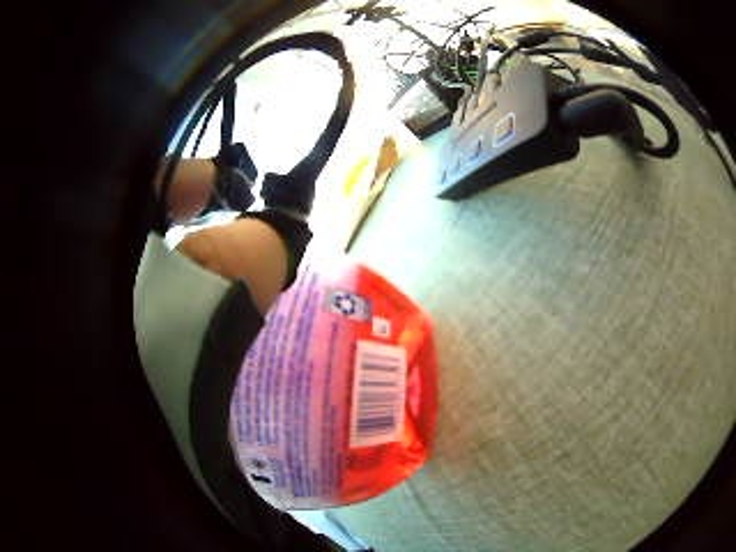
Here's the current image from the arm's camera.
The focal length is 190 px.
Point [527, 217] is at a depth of 7.8cm.
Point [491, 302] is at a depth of 7.9cm.
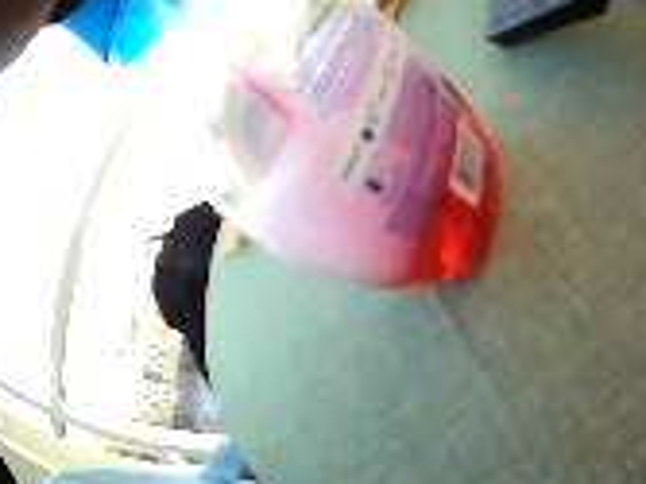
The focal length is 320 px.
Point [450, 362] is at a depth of 12.1cm.
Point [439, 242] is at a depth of 11.1cm.
